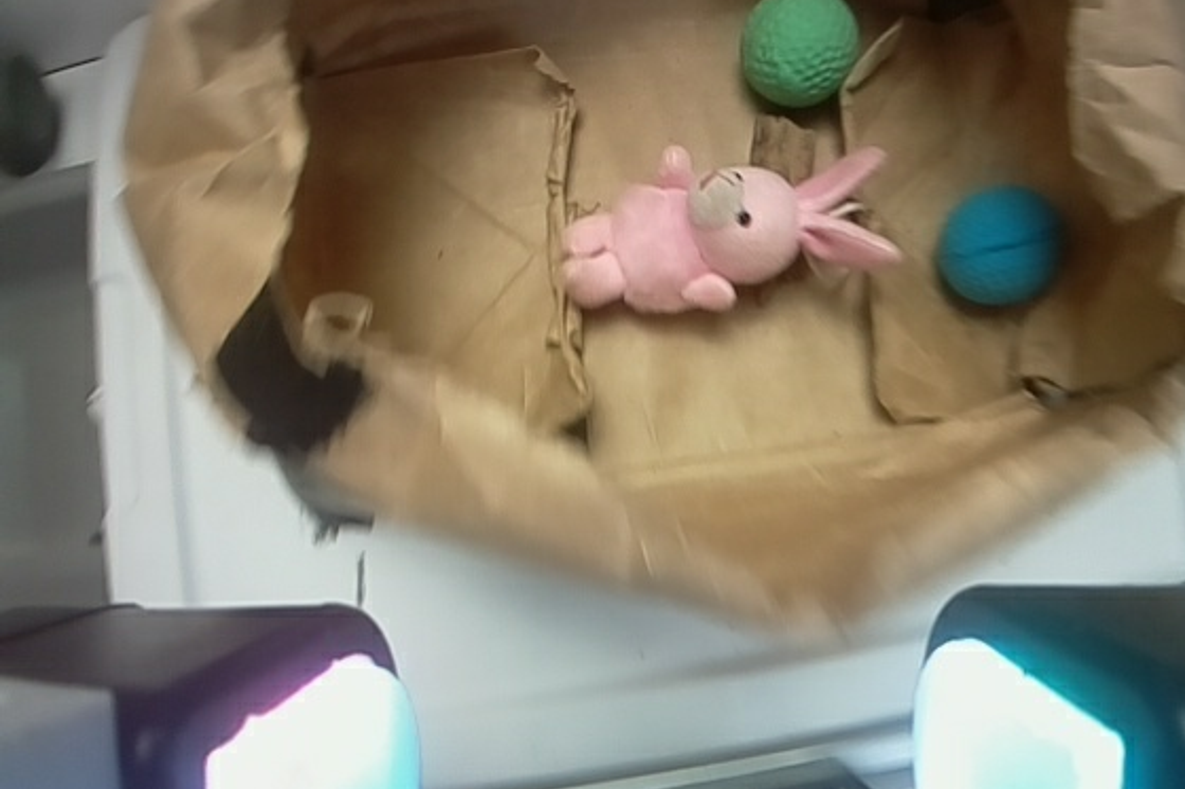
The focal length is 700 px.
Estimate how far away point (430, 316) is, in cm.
24.1
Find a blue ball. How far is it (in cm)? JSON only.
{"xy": [999, 250], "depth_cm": 22.4}
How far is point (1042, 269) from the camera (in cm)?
22.4
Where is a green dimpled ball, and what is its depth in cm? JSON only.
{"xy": [800, 37], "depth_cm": 22.4}
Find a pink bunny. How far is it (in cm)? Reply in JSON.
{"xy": [680, 240], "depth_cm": 21.9}
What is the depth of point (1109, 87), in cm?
15.9
